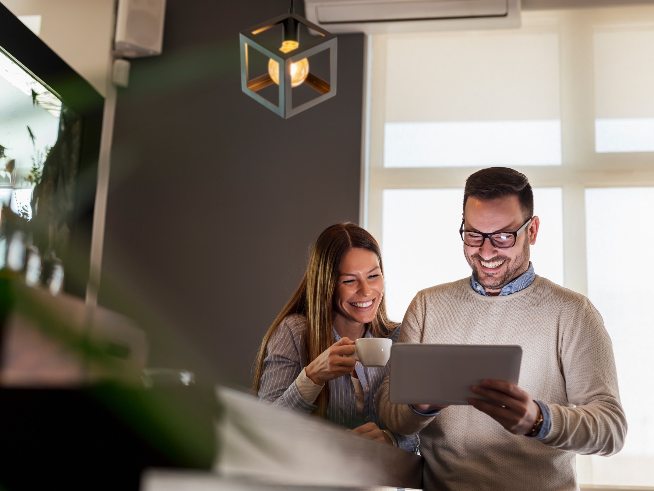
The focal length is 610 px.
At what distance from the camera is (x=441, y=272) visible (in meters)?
3.28

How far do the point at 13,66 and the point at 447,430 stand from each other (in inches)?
95.6

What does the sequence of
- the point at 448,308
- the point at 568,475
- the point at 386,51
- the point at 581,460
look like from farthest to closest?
the point at 386,51 → the point at 581,460 → the point at 448,308 → the point at 568,475

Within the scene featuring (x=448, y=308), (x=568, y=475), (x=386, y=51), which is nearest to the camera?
(x=568, y=475)

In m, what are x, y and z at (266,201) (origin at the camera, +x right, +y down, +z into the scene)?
(-0.34, -0.25, 3.43)

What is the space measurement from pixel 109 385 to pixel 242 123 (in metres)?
3.43

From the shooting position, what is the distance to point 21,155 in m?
2.85

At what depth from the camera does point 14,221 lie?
12.6 inches

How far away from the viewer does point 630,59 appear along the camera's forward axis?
329 centimetres

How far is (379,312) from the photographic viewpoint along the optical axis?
2246mm

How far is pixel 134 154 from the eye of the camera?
365 cm

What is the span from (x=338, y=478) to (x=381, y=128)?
3.11 metres

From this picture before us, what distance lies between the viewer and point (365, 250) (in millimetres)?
2138

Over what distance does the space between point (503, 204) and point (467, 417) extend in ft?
2.12

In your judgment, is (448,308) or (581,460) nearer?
(448,308)

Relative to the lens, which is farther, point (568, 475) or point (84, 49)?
point (84, 49)

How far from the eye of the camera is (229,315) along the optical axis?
11.1ft

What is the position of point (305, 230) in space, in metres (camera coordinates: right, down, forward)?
(-0.12, -0.08, 3.35)

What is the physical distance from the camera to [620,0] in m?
3.13

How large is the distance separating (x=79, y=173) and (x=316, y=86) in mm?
2006

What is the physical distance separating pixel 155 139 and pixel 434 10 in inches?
69.2

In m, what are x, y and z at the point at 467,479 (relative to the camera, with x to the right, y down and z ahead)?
(0.37, 0.62, 1.61)
